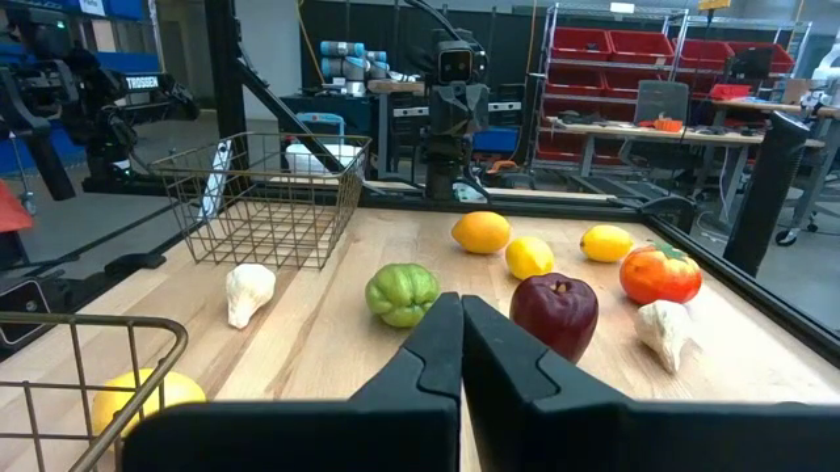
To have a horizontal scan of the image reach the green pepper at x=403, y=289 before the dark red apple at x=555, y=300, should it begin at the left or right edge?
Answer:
left
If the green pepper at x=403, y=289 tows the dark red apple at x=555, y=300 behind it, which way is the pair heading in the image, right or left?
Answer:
left
